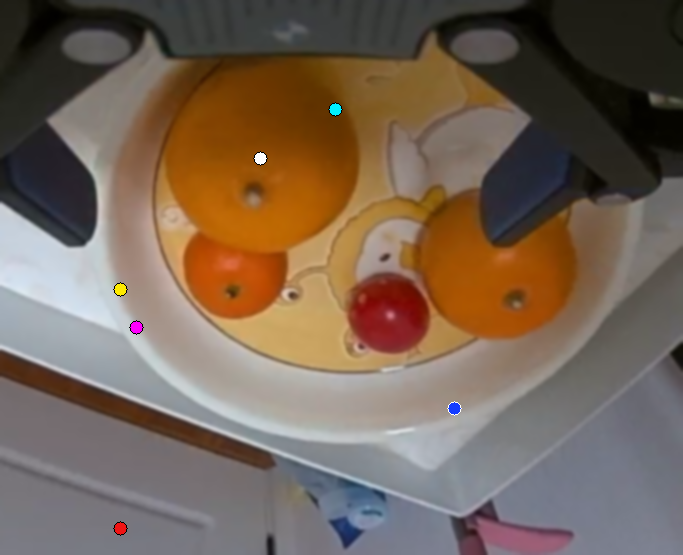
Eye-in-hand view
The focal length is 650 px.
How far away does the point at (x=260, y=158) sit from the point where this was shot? 18.6 cm
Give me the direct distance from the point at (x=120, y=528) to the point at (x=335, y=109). 115.0 cm
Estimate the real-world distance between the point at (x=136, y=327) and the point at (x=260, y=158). 9.2 cm
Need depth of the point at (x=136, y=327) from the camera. 23.9 cm
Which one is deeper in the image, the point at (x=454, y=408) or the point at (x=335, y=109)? the point at (x=454, y=408)
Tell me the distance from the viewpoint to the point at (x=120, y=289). 23.0 cm
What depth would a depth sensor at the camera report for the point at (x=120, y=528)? 113.4 cm
